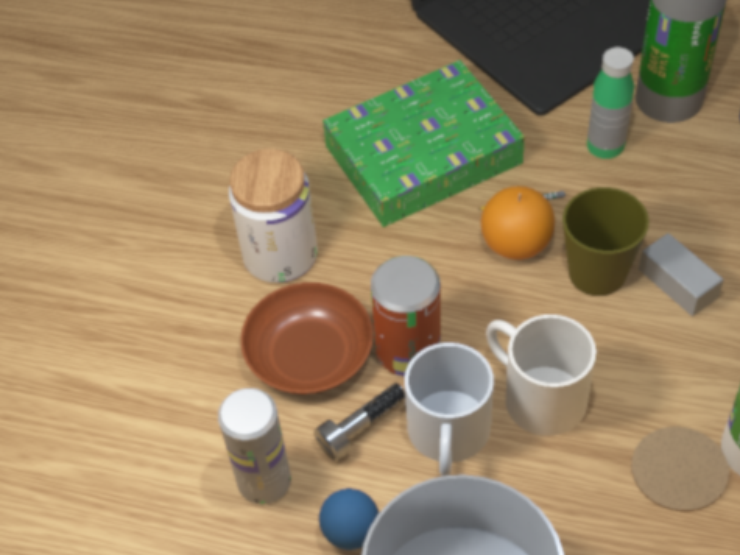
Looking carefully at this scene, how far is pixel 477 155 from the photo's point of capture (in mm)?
1440

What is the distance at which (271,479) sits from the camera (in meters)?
1.215

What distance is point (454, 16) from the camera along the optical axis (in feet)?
5.305

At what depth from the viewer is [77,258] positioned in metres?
1.444

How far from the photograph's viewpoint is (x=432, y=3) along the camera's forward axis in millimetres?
1632

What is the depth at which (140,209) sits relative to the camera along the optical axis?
4.856 feet

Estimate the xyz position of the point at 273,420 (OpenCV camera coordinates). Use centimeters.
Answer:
(-8.5, 12.6, 115.6)

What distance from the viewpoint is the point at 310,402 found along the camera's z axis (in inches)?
51.89

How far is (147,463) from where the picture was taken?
128.6cm

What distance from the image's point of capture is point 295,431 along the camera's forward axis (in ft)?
4.264

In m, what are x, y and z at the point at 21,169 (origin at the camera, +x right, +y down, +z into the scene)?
(-0.406, -0.126, 1.526)

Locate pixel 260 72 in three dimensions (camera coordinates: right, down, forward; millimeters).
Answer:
(-131, -246, 1597)
